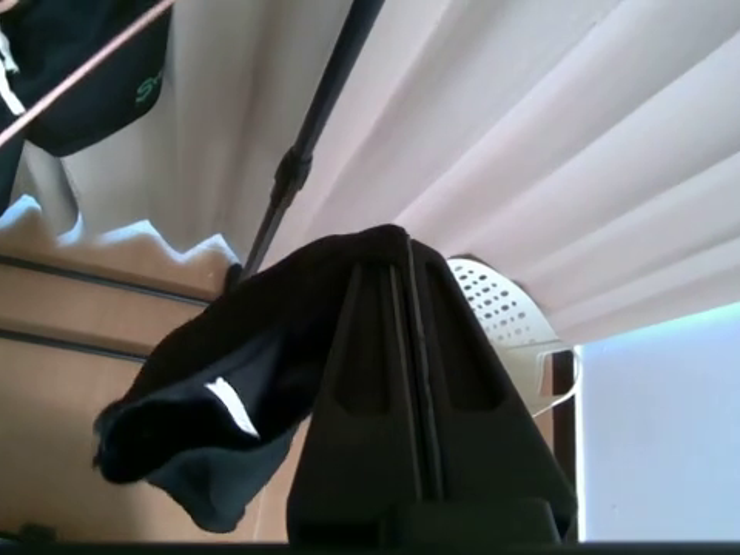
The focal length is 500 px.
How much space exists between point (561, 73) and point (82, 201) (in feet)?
2.99

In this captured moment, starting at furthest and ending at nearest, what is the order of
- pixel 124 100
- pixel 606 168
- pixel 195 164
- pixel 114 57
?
pixel 195 164 → pixel 606 168 → pixel 124 100 → pixel 114 57

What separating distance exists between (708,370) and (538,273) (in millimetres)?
424

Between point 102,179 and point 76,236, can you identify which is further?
point 76,236

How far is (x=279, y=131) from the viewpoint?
78.7cm

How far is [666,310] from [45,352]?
1424 millimetres

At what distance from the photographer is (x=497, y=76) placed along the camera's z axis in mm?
624

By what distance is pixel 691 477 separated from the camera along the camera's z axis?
1092 millimetres

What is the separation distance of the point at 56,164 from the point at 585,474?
1445 mm

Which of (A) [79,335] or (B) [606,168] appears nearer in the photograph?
(B) [606,168]

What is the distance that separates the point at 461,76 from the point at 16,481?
1125mm

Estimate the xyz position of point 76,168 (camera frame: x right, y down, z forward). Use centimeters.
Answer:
(-53.3, -19.8, 89.3)

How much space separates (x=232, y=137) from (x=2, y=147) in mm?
415

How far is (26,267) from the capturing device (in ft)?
3.68

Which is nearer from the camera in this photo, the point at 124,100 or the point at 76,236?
the point at 124,100

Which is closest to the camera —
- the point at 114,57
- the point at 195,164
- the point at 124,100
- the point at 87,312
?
the point at 114,57

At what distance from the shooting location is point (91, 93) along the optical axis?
0.56m

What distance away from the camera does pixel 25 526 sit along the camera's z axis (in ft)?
3.17

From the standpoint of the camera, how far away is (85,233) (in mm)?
1201

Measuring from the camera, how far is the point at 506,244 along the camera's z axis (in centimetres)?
108.7

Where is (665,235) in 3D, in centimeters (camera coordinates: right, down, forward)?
(54.2, -7.8, 92.1)

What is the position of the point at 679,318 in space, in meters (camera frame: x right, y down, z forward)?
(0.744, 0.098, 1.207)

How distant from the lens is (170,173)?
2.980 ft
